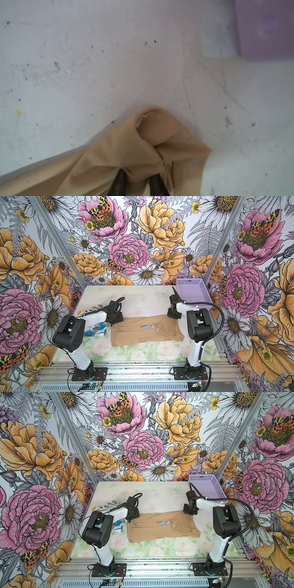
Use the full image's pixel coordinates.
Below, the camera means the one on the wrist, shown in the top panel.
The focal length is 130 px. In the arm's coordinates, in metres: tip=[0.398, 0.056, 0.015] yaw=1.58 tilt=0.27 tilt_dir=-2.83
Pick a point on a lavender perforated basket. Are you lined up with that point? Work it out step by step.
Lavender perforated basket: pixel (279, 23)
Spot straight below the gripper: (136, 174)
Error right in the image ≈ 0.061 m
Error up in the image ≈ 0.087 m
Image right, in the arm's axes = (cos(yaw), sin(yaw)) = (cos(1.58), sin(1.58)) = (-0.009, 1.000)
Image up, in the arm's axes = (-sin(yaw), cos(yaw)) = (-1.000, -0.009)
Move = error right · image right + error up · image up = 0.061 · (-0.009, 1.000) + 0.087 · (-1.000, -0.009) = (-0.088, 0.060) m
New position = tip + move = (0.398, 0.056) + (-0.088, 0.060) = (0.310, 0.116) m
Distance to move = √((-0.088)² + 0.060²) = 0.107 m
Lined up (within 0.02 m)? 0.107 ≥ 0.02, so no
